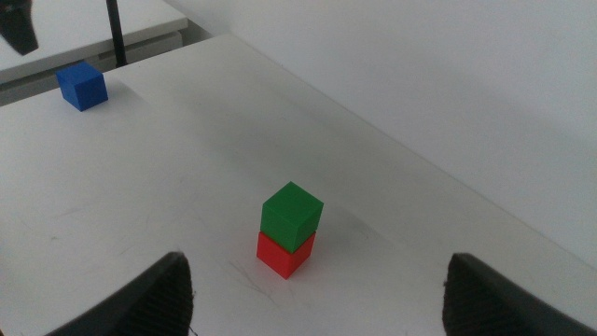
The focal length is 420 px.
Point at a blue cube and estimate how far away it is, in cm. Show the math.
Position in the image: (83, 84)
Endpoints: (75, 65), (91, 107)
Size in pixels = √((91 - 75)² + (107 - 65)²) = 45 px
True size ≈ 7.3 cm
Depth = focal length · true size / size in pixels = 420 · 7.3 / 45 = 68.1 cm
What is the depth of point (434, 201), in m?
0.670
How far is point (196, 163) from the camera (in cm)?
64.4
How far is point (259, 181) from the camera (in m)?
0.638
